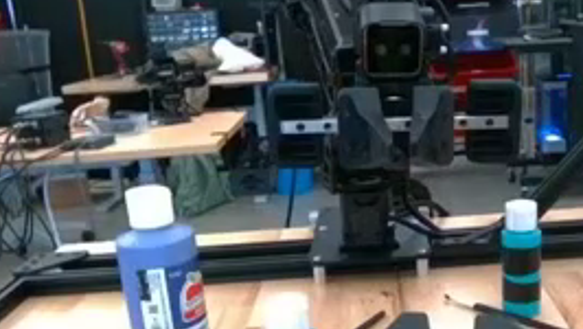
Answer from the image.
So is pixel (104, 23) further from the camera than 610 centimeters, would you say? no
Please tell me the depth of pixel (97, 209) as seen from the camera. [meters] 4.117 meters
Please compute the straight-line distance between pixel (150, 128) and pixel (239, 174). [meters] 1.924 meters
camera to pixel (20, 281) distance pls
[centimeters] 77.1 centimeters
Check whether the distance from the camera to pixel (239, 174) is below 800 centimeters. yes
